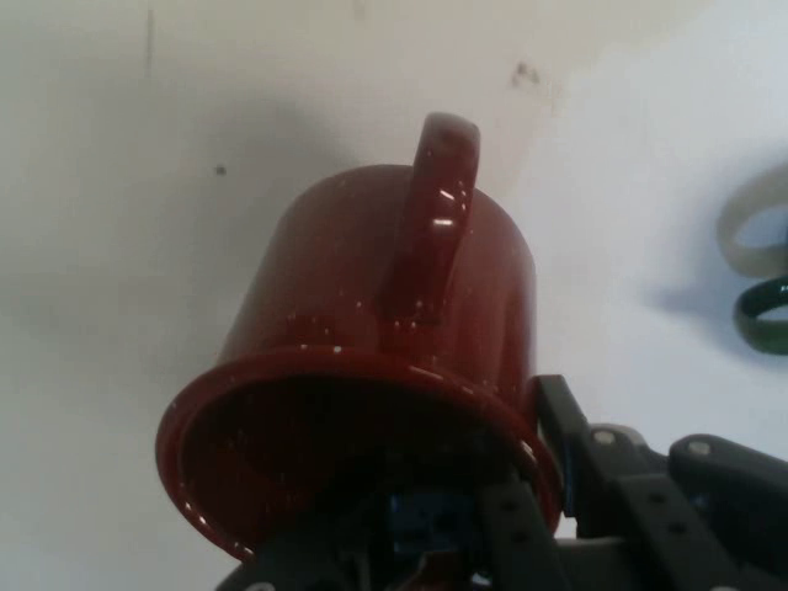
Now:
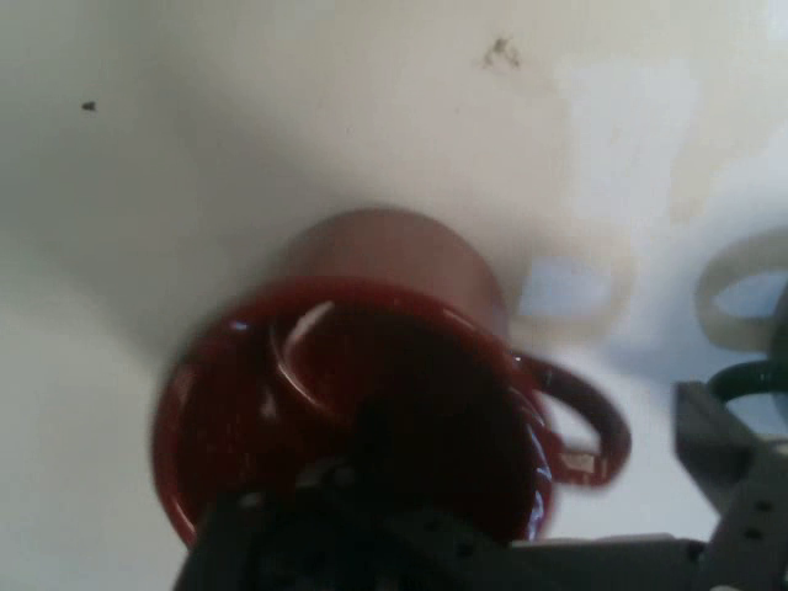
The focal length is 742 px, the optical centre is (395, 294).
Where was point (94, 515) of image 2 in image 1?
hidden
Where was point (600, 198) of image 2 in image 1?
[622, 171]
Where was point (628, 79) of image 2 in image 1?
[625, 74]
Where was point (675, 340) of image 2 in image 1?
[709, 278]
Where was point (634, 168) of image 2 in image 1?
[644, 142]
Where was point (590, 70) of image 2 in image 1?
[594, 73]
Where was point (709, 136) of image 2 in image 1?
[699, 106]
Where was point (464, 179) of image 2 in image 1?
[511, 175]
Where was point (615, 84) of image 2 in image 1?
[615, 80]
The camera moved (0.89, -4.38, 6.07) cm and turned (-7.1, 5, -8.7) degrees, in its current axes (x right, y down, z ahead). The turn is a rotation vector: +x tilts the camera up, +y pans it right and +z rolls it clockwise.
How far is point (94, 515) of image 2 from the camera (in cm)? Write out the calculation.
Match in image 1: hidden, so can't triangulate
Depth ≈ 31.4 cm
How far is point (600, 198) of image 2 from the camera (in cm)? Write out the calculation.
Match in image 1: (622, 171)
Lens distortion: small
Corrected for the turn = (622, 171) rotated by (7.1, -5, 8.7) degrees = (581, 110)
Disparity in y = 110 − 198 = -88 px
Pixels from centre = 110 − 294 = -184 px
Depth = (focal length × move down − pixels from centre × move ahead) ÷ disparity = (742 × (-4.38) − (-184) × 6.07) ÷ (-88) = (-3249.96 − (-1116.88)) ÷ (-88) = -2133.08 ÷ (-88) = 24.2 cm
